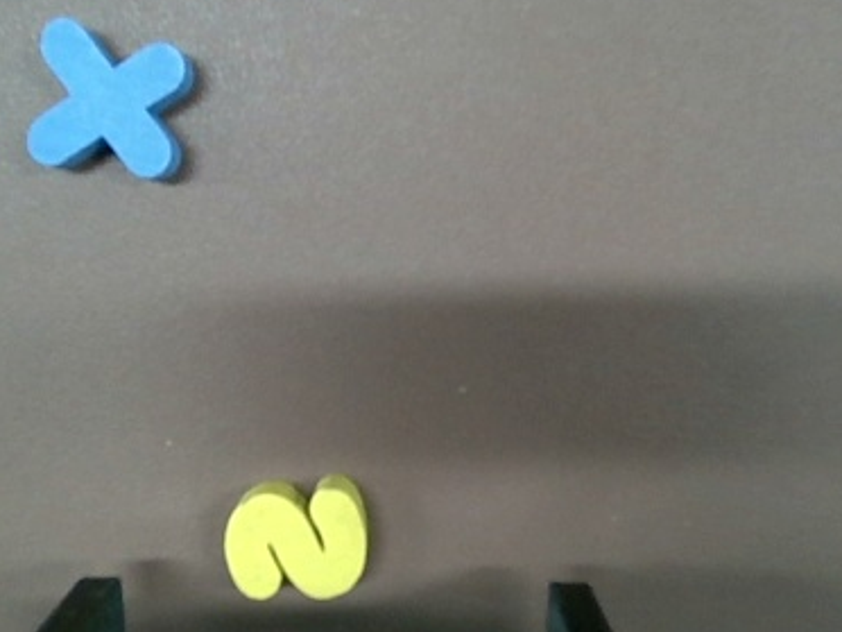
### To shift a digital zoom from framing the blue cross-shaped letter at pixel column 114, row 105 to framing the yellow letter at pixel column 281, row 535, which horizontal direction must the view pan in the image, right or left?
Right.

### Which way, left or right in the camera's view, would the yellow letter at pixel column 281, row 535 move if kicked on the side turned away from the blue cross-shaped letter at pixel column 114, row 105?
Left.

